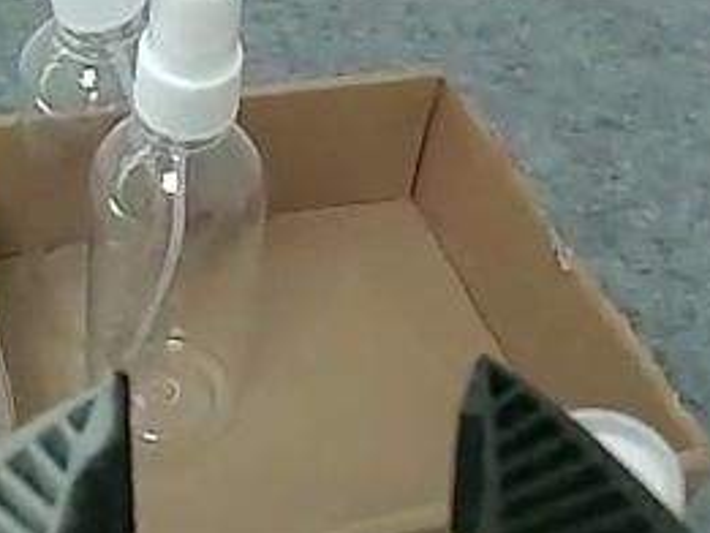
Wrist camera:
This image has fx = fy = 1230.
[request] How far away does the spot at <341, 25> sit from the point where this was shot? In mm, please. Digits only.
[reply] 501
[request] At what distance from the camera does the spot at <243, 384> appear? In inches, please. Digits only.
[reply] 14.0
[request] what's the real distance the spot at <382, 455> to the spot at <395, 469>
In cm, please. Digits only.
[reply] 0.6
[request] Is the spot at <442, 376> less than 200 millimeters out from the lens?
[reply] no
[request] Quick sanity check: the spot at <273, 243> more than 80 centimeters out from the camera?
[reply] no
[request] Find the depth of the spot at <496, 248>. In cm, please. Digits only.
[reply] 38.1
